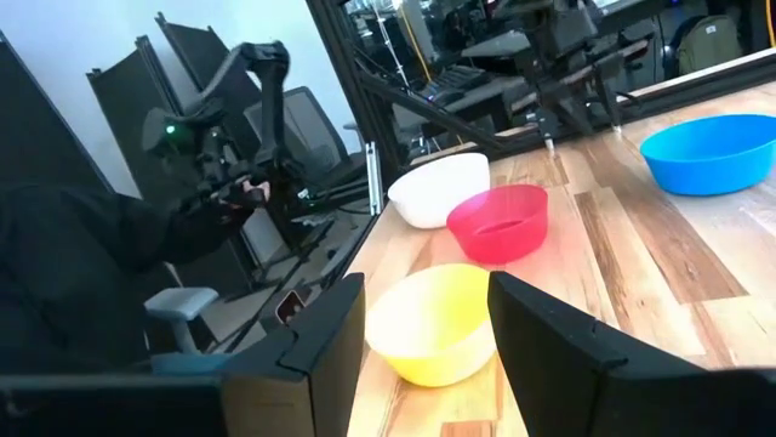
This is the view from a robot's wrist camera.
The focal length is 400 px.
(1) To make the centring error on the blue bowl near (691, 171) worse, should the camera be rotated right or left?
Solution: left
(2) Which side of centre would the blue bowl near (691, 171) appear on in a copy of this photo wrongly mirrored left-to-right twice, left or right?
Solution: right
